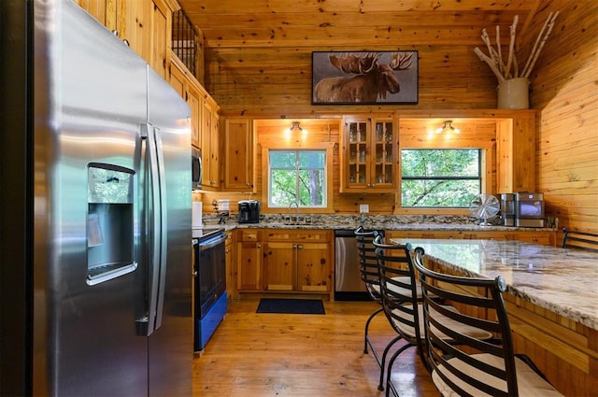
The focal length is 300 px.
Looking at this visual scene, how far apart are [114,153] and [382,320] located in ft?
9.22

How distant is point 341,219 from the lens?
415cm

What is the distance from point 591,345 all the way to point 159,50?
8.06 feet

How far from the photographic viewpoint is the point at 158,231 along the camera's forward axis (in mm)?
1104

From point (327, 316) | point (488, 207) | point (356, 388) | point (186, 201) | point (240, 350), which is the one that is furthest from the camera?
point (488, 207)

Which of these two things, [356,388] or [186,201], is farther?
[356,388]

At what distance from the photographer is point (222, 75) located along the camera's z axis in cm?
423

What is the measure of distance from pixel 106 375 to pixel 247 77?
4.02 m

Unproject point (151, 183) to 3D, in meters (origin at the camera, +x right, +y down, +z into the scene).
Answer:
(-0.54, -0.05, 1.08)

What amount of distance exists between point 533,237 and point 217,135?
397cm

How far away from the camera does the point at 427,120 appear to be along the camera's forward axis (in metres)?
4.16

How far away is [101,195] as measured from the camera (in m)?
0.88

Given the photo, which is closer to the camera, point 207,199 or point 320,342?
point 320,342

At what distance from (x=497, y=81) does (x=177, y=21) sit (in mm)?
4245

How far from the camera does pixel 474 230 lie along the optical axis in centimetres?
348

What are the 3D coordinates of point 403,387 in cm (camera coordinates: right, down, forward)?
(66, 119, 188)

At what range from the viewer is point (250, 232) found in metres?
3.60

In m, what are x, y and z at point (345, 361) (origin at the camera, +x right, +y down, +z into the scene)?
(0.34, 1.20, 2.19)

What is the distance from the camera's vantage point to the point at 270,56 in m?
4.18

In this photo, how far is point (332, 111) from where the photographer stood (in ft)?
13.4

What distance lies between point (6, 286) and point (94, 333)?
261mm

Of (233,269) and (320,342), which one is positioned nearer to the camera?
(320,342)

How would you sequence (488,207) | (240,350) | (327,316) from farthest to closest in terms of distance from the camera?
(488,207), (327,316), (240,350)
